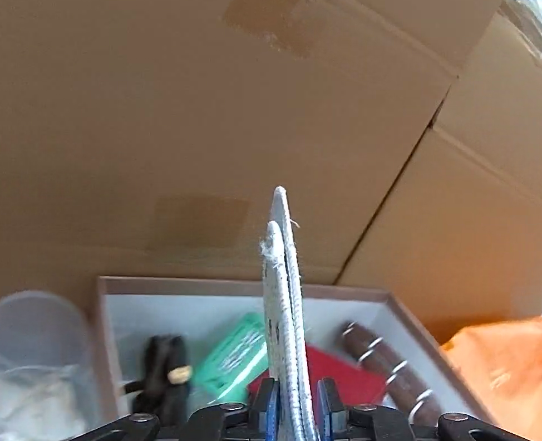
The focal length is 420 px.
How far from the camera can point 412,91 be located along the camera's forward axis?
0.997 ft

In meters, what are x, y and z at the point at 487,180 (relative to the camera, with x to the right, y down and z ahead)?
(0.226, -0.049, 0.399)

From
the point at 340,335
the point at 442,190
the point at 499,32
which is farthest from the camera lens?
the point at 340,335

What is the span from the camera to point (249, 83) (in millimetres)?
253

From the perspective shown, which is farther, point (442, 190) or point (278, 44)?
point (442, 190)

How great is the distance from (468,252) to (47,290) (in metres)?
0.44

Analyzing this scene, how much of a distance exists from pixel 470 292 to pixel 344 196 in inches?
11.46

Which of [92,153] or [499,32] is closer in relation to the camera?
[92,153]

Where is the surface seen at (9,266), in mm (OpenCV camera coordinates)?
(-182, 24, 247)

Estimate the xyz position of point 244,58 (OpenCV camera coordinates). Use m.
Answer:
(-0.017, -0.100, 0.242)

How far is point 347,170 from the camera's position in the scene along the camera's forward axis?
1.071 feet

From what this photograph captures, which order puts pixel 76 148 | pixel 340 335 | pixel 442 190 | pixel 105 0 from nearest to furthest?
pixel 105 0 → pixel 76 148 → pixel 442 190 → pixel 340 335

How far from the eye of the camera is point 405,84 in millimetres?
298

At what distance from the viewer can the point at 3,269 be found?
24.5 cm

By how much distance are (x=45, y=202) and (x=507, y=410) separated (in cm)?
55.3

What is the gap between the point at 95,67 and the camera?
0.21 m

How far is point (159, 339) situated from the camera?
29.7cm

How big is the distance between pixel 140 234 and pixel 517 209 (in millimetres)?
427

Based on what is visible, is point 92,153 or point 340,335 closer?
point 92,153

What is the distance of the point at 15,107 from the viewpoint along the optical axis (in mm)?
198

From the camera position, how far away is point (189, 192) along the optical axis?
0.28 meters

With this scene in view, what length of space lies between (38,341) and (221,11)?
0.811 ft

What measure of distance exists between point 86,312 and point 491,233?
44.0 centimetres
